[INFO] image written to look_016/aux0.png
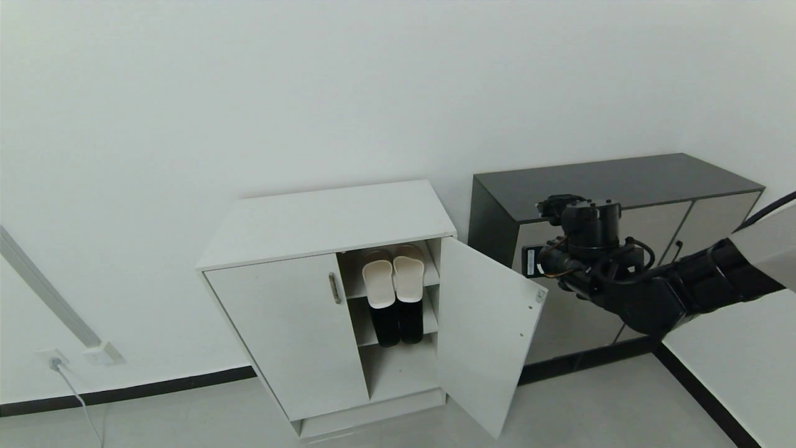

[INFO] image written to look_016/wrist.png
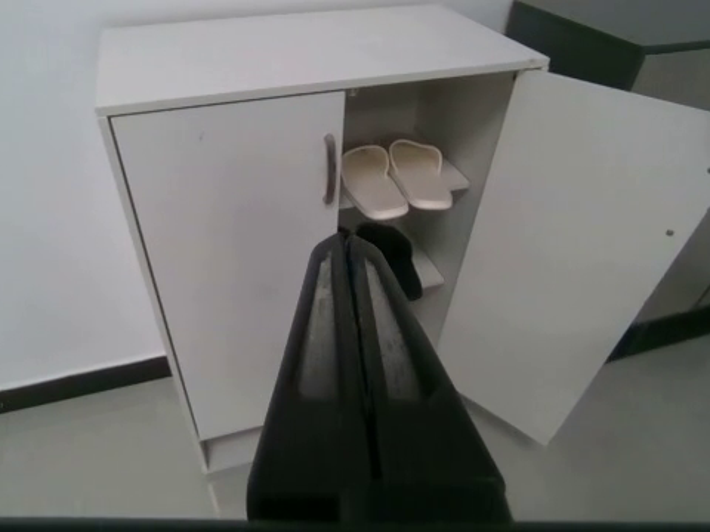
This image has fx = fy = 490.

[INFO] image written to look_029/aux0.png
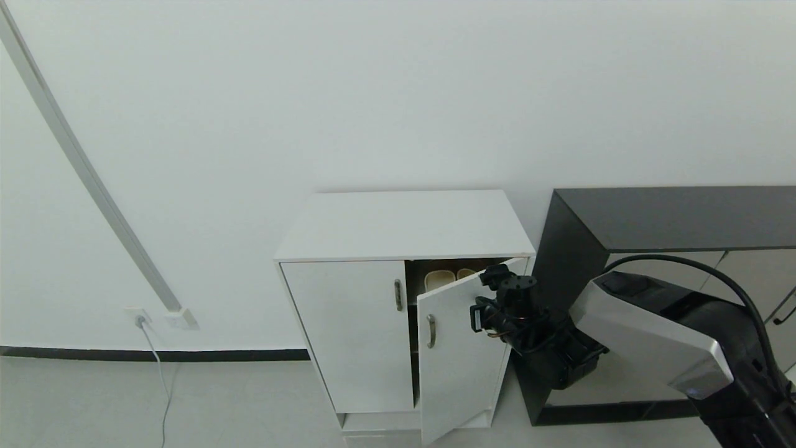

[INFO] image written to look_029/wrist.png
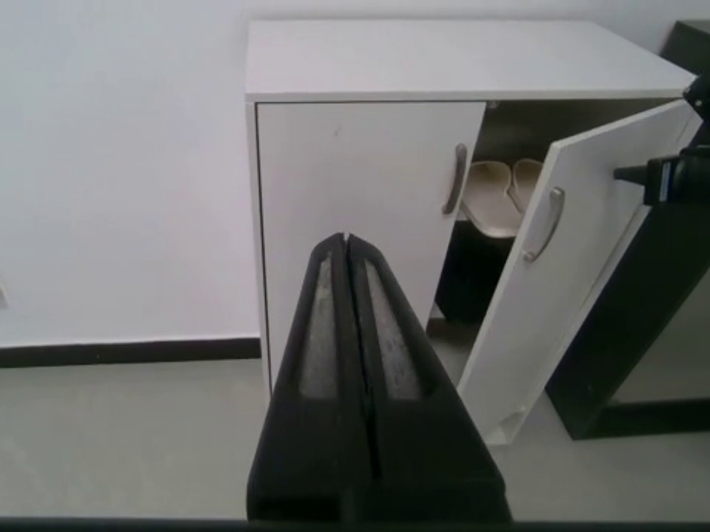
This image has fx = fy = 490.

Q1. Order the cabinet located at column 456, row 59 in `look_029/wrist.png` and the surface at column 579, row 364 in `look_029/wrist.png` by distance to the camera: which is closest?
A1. the cabinet located at column 456, row 59 in `look_029/wrist.png`

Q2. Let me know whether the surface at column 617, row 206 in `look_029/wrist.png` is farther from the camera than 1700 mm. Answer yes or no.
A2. no

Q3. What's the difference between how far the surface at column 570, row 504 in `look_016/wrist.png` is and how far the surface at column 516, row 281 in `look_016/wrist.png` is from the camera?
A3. ~277 mm

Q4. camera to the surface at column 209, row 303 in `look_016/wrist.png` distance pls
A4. ~738 mm

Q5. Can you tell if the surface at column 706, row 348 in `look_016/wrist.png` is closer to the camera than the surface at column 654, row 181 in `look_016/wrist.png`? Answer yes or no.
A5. no

